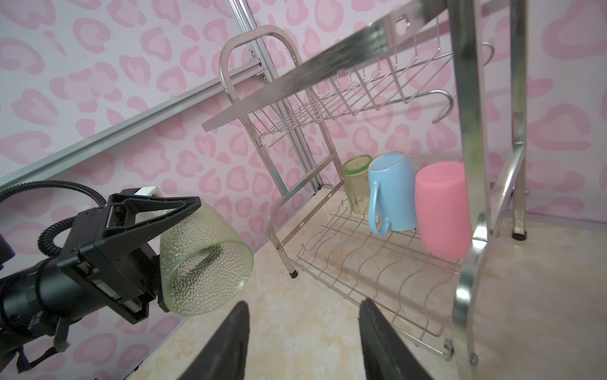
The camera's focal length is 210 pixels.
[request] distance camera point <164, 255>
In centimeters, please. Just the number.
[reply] 18.3
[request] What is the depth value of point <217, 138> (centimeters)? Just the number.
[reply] 57.7
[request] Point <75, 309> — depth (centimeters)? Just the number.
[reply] 17.9
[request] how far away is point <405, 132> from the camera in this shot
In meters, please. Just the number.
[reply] 0.442
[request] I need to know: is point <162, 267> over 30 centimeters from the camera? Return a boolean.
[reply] False
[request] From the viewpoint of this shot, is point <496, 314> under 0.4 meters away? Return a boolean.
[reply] True
